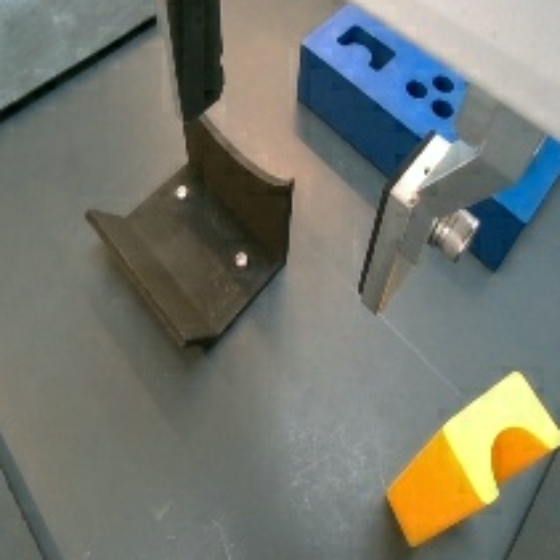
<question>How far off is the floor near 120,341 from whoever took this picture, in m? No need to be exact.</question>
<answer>0.31 meters</answer>
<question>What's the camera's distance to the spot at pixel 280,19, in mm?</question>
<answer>489 millimeters</answer>
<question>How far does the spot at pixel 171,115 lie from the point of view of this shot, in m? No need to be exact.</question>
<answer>0.41 meters</answer>
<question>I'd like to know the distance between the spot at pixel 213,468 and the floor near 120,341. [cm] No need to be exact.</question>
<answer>10 centimeters</answer>
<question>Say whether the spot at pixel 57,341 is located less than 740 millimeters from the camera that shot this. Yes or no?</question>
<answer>yes</answer>
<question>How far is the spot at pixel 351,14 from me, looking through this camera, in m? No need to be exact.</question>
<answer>0.41 meters</answer>
